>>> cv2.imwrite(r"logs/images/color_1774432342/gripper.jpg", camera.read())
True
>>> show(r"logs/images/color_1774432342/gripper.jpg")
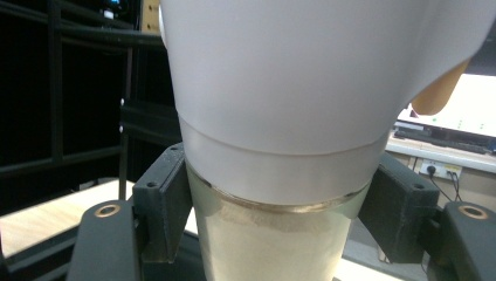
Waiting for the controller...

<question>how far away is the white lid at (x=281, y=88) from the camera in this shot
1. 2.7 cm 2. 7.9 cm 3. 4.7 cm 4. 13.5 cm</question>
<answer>3.</answer>
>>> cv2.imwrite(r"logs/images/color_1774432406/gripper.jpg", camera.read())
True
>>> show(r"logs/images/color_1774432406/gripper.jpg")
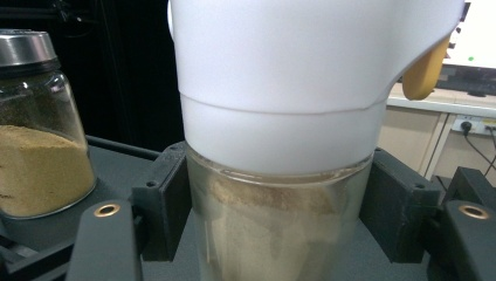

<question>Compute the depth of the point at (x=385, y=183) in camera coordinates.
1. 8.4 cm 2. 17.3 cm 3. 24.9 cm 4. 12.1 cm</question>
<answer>1.</answer>
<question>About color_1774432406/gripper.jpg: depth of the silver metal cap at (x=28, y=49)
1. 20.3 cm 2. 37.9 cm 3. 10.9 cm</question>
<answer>1.</answer>
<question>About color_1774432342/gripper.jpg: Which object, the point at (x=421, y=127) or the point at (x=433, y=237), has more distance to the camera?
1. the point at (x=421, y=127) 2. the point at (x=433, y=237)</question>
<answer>1.</answer>
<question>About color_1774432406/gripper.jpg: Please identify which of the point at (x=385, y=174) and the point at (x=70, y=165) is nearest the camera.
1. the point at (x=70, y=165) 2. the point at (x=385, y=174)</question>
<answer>2.</answer>
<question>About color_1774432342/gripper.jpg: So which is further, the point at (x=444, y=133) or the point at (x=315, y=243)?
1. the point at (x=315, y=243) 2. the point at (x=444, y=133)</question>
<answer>2.</answer>
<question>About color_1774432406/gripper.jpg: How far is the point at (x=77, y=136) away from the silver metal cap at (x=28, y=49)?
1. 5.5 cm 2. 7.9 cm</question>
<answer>2.</answer>
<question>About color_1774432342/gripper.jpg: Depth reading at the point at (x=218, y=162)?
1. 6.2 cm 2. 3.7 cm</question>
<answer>1.</answer>
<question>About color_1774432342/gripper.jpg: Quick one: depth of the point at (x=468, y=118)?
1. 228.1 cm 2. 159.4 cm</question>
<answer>2.</answer>
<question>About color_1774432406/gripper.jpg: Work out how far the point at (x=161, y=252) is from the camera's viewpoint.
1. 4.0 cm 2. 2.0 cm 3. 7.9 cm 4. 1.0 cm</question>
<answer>3.</answer>
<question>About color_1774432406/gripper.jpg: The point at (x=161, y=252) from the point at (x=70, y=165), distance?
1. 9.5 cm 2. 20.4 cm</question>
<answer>2.</answer>
